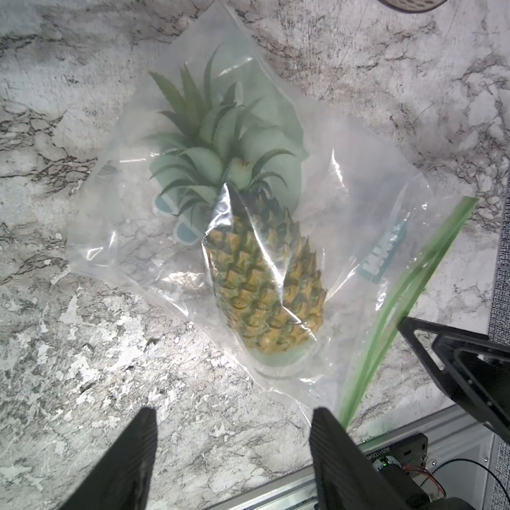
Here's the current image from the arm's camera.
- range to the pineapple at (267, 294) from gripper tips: 141 mm.
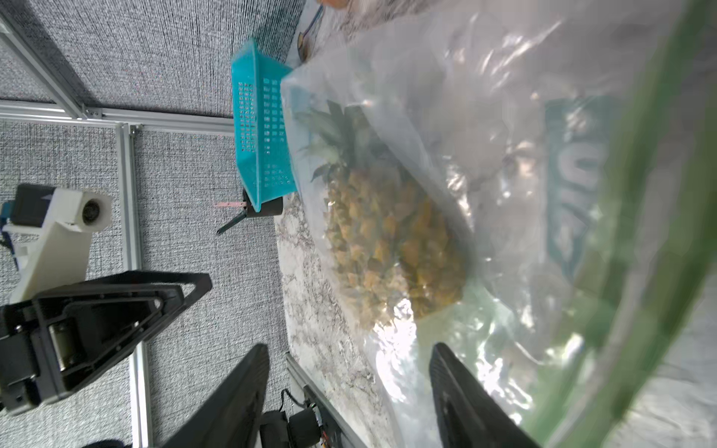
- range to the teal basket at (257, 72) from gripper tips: 412 mm.
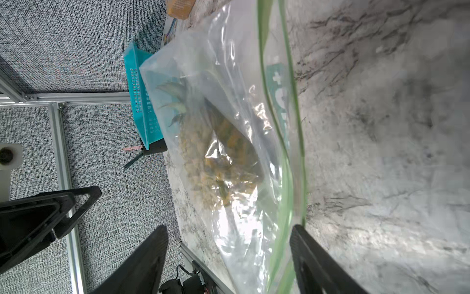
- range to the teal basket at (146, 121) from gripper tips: 419 mm.
